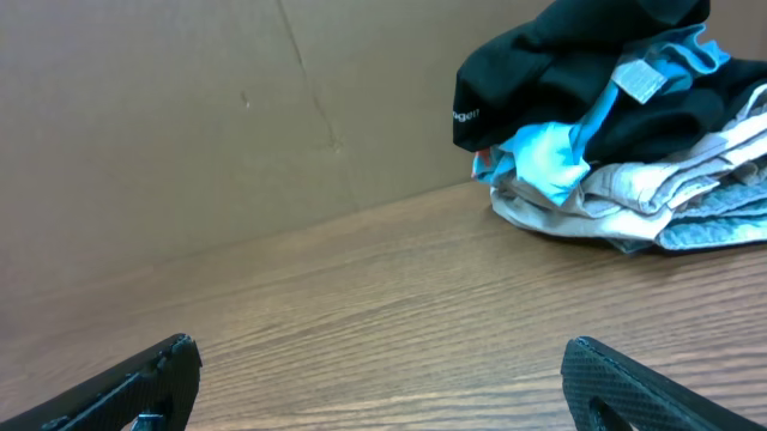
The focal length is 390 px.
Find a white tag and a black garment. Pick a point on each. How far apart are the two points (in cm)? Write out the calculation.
White tag: pixel (638, 78), depth ~ 34.8 cm
Black garment: pixel (533, 77), depth ~ 35.4 cm
Offset in the image plane ~ 9.3 cm
Depth offset = 35.4 - 34.8 = 0.6 cm
Straight-line distance = sqrt(offset in the image plane**2 + depth offset**2) = sqrt(9.3**2 + 0.6**2) = 9.3 cm
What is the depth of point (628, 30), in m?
0.335
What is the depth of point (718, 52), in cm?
35.8
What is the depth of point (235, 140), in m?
0.600
